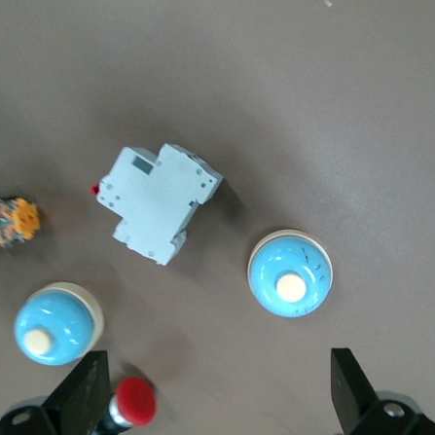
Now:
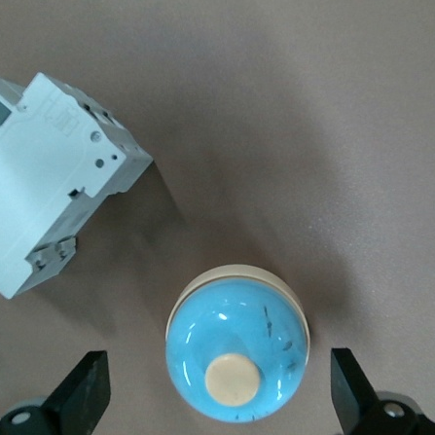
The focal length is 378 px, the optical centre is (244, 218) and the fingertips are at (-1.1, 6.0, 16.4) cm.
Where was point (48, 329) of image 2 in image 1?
[176, 285]
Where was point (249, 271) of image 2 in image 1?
[290, 232]
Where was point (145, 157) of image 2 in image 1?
[220, 176]
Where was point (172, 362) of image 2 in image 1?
[256, 287]
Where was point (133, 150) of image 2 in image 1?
[215, 174]
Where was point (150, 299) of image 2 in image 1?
[233, 258]
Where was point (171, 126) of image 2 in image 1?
[230, 155]
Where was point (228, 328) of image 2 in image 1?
[283, 263]
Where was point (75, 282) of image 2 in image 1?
[187, 255]
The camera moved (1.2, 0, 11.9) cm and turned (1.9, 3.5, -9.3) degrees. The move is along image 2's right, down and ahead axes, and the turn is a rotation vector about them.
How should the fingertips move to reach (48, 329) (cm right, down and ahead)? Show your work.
Same point in image 1: (176, 285)
Lens distortion: small
With the camera's turn undone = (176, 285) rotated by (-1.9, -3.5, 9.3) degrees = (140, 285)
Shift in x = 140 − 48 = 92 px
Pixels from centre = 140 − 244 = -104 px
Depth = (focal length × move right − pixels from centre × move ahead) ÷ shift = (378 × 1.2 − (-104) × 11.9) ÷ 92 = (453.6 − (-1237.6)) ÷ 92 = 1691.2 ÷ 92 = 18.4 cm
Right of the camera ≈ -9.7 cm
Down from the camera ≈ 5.5 cm
Offset = (right, down, depth) − fingertips = (-9.7, 5.5, 18.4) − (-1.1, 6.0, 16.4) = (-8.6, -0.5, 2.0) cm
Is that point where the fingertips would close? no
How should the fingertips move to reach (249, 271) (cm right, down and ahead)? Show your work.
Same point in image 1: (290, 232)
Lens distortion: small, but the parallax is too slight for a reliable depth
Estimated depth ≈ 16.4 cm
Right of the camera = (x − centre x) × depth ÷ focal length = (249 − 244) × 16.4 ÷ 378 = 0.2 cm
Down from the camera = (y − centre y) × depth ÷ focal length = (271 − 218) × 16.4 ÷ 378 = 2.3 cm
Offset = (right, down, depth) − fingertips = (0.2, 2.3, 16.4) − (-1.1, 6.0, 16.4) = (1.3, -3.7, 0.0) cm
Is that point where the fingertips would close? no
